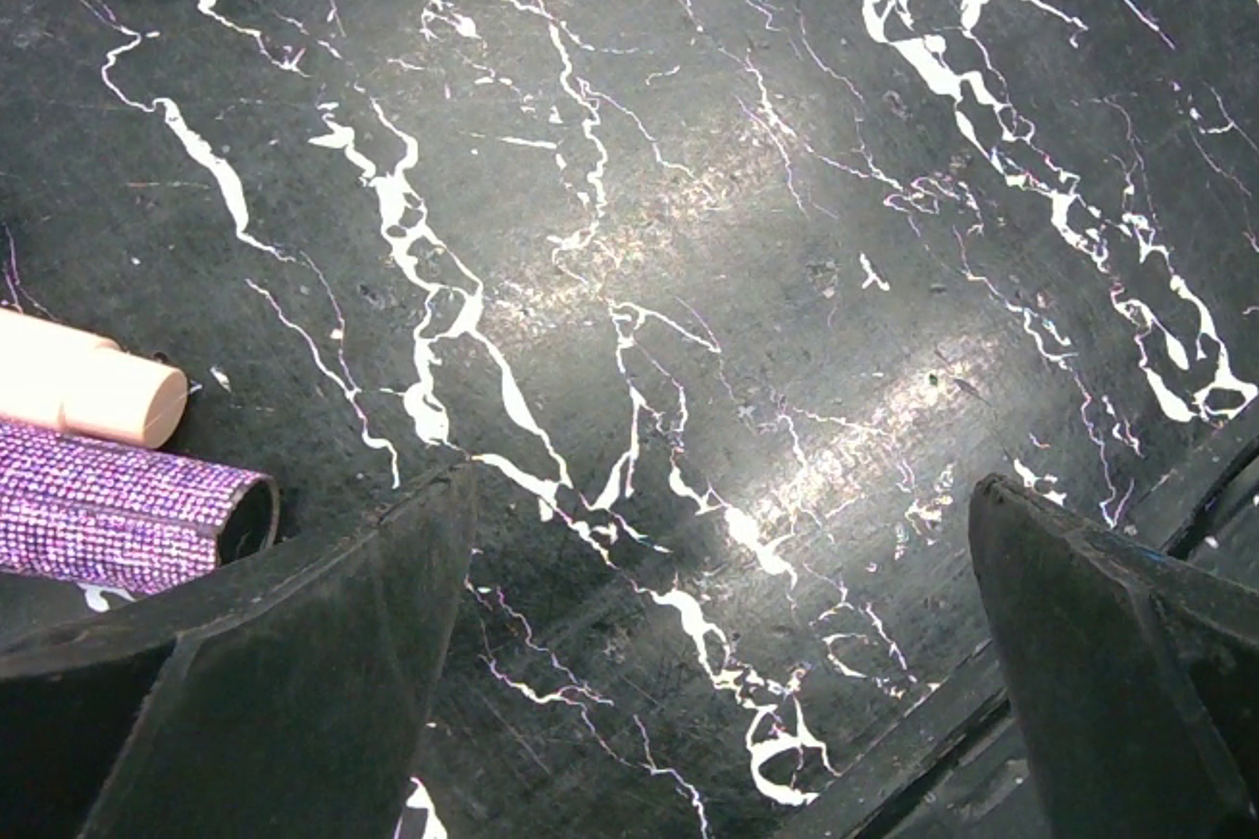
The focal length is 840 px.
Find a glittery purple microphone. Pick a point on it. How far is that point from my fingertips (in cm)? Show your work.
Where the fingertips would meet: at (718, 484), depth ~ 14.9 cm
Glittery purple microphone: at (85, 522), depth ~ 20.7 cm
Ahead = object depth - fingertip depth = 20.7 - 14.9 = 5.8 cm
Right of the fingertips ~ -16.1 cm
Down from the fingertips ~ 1.7 cm
Distance = sqrt(ahead**2 + right**2 + down**2) = sqrt(5.8**2 + (-16.1)**2 + 1.7**2) = 17.2 cm
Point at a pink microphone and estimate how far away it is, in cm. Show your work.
Pixel: (47, 378)
Edges: (41, 425), (63, 326)
Span in the image = sqrt((63 - 41)**2 + (425 - 326)**2) = 101 px
True span ~ 2.9 cm
Depth = focal length * true span / span in the image = 840 * 2.9 / 101 = 24.1 cm
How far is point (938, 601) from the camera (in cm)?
30.0
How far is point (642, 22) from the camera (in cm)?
29.2
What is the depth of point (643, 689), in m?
0.279
